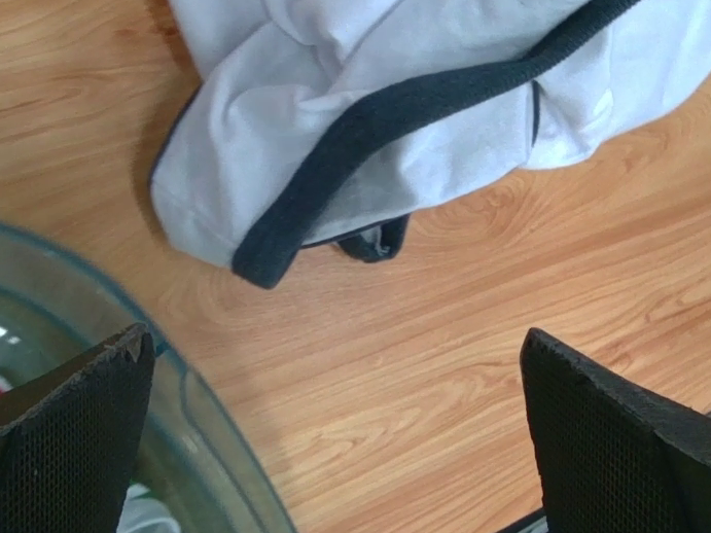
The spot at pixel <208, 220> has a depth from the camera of 9.1 in.
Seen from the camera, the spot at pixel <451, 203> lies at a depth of 12.1 in.
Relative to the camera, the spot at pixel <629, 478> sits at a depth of 3.7 in.
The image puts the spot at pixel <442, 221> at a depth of 12.1 in.
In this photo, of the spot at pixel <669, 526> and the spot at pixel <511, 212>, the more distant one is the spot at pixel <511, 212>.
